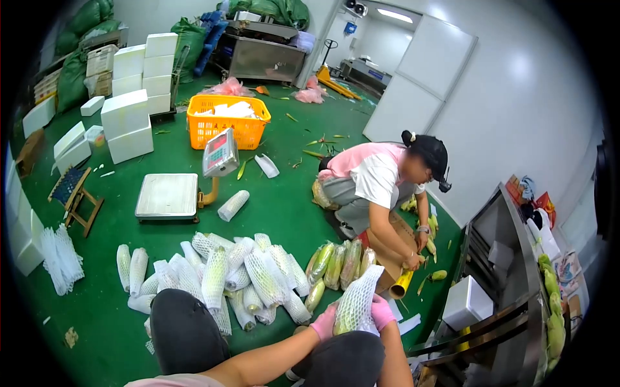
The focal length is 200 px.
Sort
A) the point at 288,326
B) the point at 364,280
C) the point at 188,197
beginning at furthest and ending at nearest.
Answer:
the point at 188,197 → the point at 288,326 → the point at 364,280

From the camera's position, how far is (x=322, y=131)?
2.248 meters

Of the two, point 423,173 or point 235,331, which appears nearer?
point 235,331

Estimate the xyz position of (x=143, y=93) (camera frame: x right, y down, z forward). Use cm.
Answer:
(-103.3, -61.0, 81.6)

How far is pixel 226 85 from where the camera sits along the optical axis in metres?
2.027

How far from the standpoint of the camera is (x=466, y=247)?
127.2 cm

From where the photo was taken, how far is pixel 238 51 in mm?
2059

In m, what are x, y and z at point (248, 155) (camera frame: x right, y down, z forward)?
(-0.435, -0.259, 1.417)

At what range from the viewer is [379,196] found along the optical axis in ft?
2.646

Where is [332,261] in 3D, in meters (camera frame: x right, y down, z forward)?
(0.109, 0.308, 0.816)

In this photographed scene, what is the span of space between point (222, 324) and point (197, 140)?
1.184 metres

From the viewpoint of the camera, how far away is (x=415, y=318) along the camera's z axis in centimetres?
84.2

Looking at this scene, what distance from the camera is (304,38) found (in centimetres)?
249.8

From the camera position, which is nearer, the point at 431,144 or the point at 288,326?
the point at 288,326

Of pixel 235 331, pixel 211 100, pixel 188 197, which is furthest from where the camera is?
pixel 211 100

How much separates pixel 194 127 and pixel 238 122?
1.032 ft

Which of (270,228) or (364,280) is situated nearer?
(364,280)

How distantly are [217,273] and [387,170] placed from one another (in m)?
0.782

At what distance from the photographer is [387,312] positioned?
443 millimetres

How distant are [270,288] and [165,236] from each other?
0.589 metres

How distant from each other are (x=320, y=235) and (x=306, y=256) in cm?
19.6

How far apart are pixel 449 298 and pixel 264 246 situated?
3.592 feet

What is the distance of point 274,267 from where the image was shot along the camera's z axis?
73.8 cm
